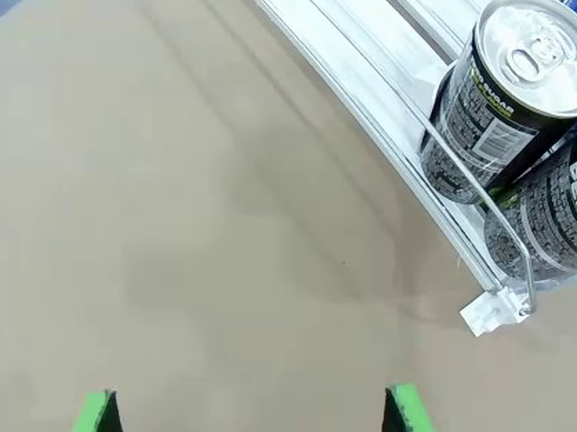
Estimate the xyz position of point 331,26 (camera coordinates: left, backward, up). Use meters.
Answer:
(-0.028, -0.290, 0.116)

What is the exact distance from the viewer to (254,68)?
292 millimetres

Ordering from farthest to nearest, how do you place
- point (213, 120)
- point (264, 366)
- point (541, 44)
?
point (213, 120) > point (264, 366) > point (541, 44)

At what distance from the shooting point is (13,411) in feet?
0.822

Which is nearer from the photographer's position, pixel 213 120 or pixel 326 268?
pixel 326 268

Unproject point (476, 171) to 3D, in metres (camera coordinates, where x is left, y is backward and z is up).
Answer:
(-0.083, -0.209, 0.020)

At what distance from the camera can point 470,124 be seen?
0.596 ft

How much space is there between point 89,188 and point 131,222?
37mm

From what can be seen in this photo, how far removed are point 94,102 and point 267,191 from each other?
0.126 meters

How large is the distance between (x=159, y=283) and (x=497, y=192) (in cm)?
18.4

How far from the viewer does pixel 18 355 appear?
259mm

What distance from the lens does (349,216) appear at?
0.269 meters

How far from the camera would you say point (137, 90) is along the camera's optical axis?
293 millimetres

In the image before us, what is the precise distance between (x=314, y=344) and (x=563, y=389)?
148mm

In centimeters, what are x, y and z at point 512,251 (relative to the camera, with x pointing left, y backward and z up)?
(-10.7, -22.1, -1.6)

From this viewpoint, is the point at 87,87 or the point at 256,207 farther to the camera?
the point at 87,87

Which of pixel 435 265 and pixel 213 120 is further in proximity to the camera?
pixel 213 120

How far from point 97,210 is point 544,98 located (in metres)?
0.238

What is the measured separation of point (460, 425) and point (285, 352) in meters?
0.104

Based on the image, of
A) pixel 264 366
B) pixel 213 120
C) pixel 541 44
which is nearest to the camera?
pixel 541 44

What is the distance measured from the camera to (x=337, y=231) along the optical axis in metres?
0.268

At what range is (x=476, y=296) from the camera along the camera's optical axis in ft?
0.834

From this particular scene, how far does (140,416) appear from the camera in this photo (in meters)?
0.249
